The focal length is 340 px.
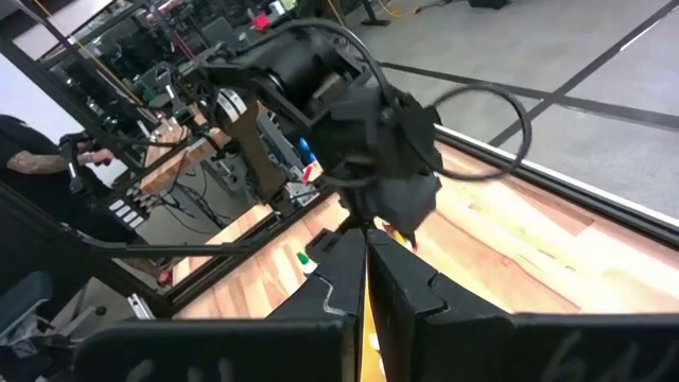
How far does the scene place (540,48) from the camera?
2410mm

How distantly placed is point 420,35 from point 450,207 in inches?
138.11

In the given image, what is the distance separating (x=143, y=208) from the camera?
5.782ft

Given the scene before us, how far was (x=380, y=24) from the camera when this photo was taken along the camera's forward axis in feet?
15.16

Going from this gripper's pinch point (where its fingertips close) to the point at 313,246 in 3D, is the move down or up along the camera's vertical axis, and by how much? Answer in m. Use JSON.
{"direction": "down", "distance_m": 0.044}

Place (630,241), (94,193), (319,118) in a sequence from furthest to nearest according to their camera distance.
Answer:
(94,193)
(630,241)
(319,118)

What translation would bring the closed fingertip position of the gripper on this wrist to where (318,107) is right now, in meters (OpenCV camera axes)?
(-0.026, -0.087, 0.187)

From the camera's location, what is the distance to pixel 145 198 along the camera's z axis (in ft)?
5.76

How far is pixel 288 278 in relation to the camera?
2.285 feet

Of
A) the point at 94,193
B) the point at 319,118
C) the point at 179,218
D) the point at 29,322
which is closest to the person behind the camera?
the point at 319,118

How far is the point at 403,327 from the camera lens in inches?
2.87

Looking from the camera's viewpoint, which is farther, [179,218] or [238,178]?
[238,178]

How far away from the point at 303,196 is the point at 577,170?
4.535 ft

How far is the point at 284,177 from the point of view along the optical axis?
0.80 metres

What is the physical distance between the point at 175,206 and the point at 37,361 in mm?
1171

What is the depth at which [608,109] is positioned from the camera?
5.646ft

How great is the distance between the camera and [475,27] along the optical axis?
3.16 meters

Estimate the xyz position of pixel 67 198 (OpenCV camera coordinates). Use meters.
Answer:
(-1.263, 0.051, 1.600)

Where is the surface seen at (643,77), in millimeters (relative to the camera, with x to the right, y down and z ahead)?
(1577, -566, 1758)

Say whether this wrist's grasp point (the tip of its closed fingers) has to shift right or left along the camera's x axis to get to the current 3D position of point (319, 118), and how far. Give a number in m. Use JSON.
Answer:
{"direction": "left", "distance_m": 0.025}

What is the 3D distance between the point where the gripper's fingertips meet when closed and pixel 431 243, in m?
0.51

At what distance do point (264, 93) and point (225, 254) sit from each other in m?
0.58

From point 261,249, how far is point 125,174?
148.8 centimetres

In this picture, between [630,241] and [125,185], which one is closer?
[630,241]

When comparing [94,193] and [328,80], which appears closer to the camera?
[328,80]

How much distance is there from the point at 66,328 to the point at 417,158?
10.733 ft

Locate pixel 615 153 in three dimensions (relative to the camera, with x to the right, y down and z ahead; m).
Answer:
(1.244, -0.155, 1.523)
